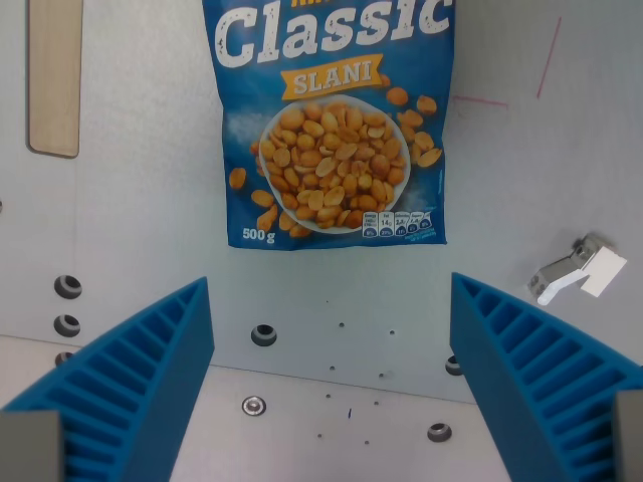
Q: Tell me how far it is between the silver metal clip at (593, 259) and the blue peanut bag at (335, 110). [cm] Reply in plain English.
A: Roughly 19.1 cm in a straight line.
